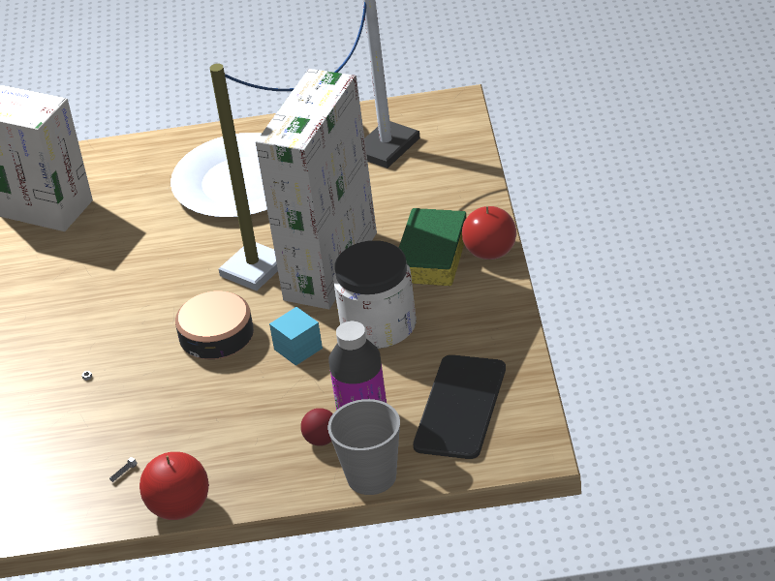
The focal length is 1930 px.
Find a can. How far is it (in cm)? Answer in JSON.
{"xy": [214, 324], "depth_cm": 215.0}
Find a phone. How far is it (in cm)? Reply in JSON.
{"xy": [459, 407], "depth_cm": 205.1}
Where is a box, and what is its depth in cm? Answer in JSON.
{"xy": [316, 184], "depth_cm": 210.4}
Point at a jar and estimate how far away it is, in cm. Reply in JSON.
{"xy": [376, 291], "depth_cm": 209.0}
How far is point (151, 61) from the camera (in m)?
3.961
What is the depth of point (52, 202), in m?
2.338
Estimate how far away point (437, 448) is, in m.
2.007
